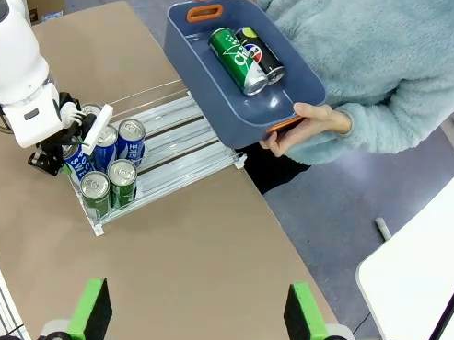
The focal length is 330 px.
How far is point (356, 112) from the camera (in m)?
0.53
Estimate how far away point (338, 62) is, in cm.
53.0
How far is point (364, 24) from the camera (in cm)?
45.4
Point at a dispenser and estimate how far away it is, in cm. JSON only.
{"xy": [174, 129], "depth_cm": 78.4}
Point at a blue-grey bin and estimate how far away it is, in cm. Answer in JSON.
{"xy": [202, 69], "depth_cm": 49.9}
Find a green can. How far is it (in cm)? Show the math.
Location: (234, 60)
Endpoints: (225, 70), (249, 53)
Size in pixels = √((249 - 225)² + (70 - 53)²) = 29 px
Actual size ≈ 5.2 cm
Depth = focal length · actual size / size in pixels = 330 · 5.2 / 29 = 59.2 cm
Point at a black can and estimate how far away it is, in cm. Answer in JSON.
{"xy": [261, 55], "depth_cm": 55.9}
